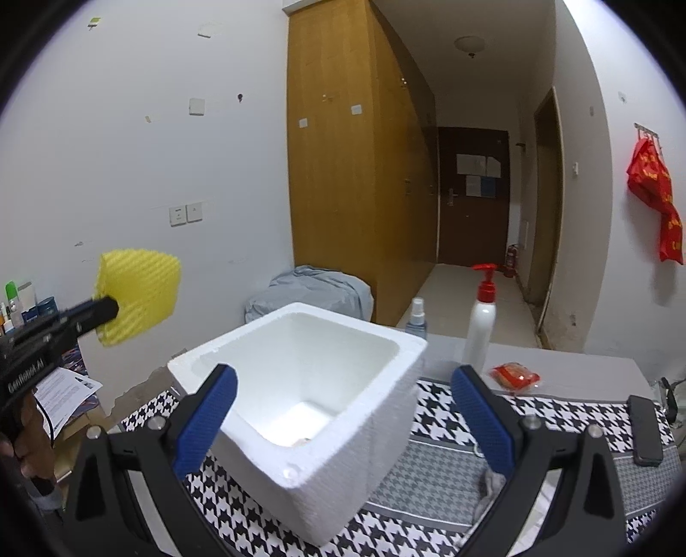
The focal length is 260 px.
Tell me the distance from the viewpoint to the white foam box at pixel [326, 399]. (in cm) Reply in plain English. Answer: From where the picture was taken, the white foam box at pixel [326, 399] is about 31.5 cm away.
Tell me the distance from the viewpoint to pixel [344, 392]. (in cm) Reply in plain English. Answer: From where the picture was taken, pixel [344, 392] is about 29.0 cm away.
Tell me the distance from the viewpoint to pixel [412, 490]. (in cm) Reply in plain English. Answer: From where the picture was taken, pixel [412, 490] is about 22.2 cm away.
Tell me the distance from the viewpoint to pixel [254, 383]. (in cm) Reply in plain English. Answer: From where the picture was taken, pixel [254, 383] is about 26.8 cm away.
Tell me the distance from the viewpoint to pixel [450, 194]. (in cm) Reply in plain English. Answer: From where the picture was taken, pixel [450, 194] is about 335.3 cm away.
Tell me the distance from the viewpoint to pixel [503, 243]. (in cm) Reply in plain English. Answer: From where the picture was taken, pixel [503, 243] is about 319.8 cm away.
